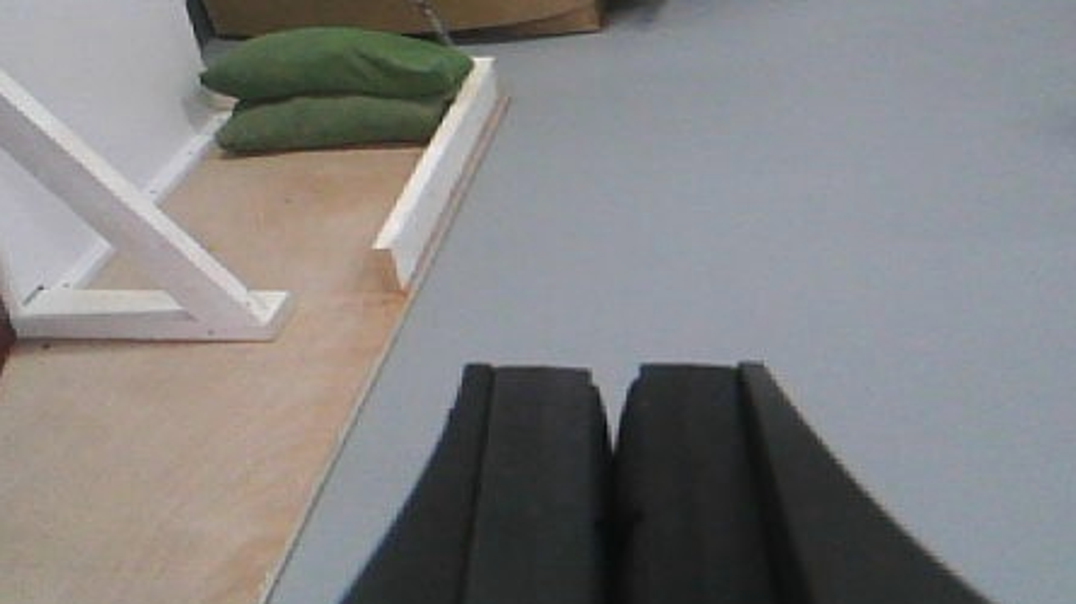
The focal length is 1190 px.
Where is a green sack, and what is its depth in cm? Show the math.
Position in the image: (332, 59)
Edges: (208, 65), (470, 60)
Apparent size = sqrt((470 - 208)**2 + (65 - 60)**2) = 262 px
True size ~ 47.3 cm
Distance from the camera = focal length * true size / apparent size = 1190 * 47.3 / 262 = 214.8 cm
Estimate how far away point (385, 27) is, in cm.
260.0
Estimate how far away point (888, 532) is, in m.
0.103
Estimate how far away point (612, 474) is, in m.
0.113
